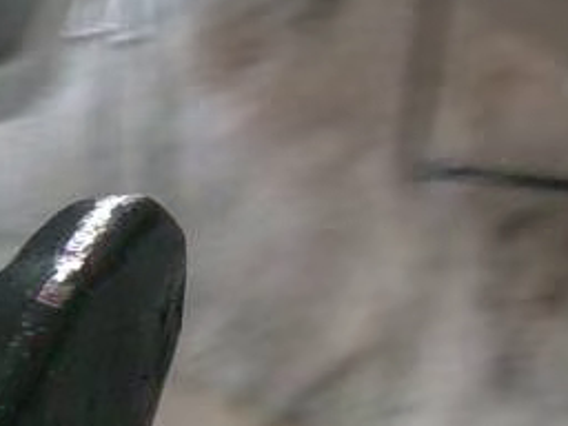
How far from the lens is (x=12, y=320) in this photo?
0.246 ft

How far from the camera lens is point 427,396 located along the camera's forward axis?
3.061ft

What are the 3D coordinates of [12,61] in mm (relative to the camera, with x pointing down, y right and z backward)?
(-106, -185, -657)

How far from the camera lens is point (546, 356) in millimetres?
974

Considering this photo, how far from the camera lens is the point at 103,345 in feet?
0.270

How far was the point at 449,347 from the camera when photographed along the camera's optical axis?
3.207ft

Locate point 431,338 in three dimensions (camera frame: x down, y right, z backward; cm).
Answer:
(13.8, 16.5, -98.3)

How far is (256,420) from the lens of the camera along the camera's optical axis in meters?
0.909

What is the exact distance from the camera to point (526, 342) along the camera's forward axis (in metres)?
0.985

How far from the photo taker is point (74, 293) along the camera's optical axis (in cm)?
7.9

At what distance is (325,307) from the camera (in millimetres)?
1006

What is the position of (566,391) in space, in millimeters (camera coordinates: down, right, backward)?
(193, 306, -942)
